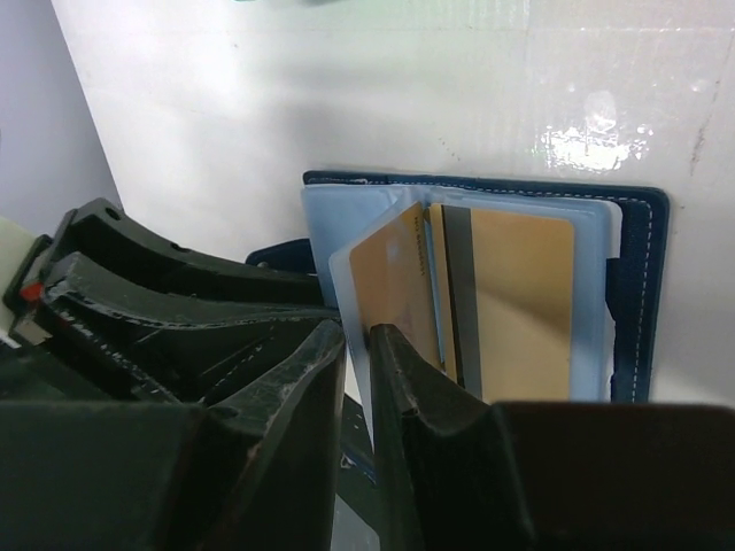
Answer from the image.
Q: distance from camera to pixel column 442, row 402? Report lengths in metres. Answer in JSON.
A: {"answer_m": 0.078}
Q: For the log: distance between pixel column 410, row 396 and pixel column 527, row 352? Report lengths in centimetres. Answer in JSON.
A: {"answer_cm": 9.3}
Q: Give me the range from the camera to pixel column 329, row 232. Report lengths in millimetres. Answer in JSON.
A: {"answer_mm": 215}
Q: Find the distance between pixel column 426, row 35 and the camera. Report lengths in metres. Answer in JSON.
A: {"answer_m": 0.150}
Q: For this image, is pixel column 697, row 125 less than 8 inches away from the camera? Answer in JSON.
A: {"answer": true}
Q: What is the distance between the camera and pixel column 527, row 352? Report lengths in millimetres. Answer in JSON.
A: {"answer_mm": 160}
